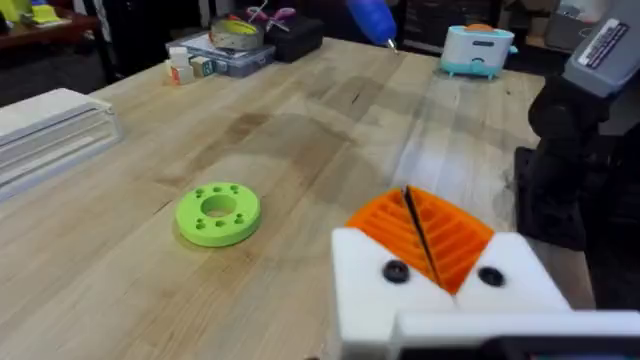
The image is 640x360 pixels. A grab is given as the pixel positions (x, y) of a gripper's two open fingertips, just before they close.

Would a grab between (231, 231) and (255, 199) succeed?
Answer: No

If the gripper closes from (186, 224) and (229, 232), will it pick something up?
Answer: No

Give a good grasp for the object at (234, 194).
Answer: [[193, 256], [217, 215]]

